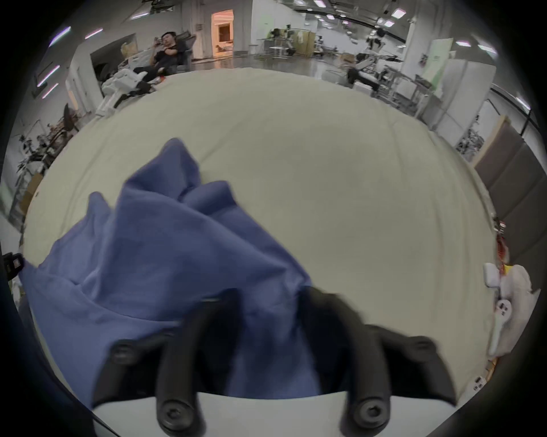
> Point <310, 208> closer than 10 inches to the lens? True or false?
true
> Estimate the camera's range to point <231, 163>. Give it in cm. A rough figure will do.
around 16 centimeters
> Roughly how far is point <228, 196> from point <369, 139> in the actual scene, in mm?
around 237 millimeters
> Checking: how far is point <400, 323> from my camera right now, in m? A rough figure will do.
around 0.09 meters
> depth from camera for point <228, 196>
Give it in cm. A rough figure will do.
around 14 centimeters
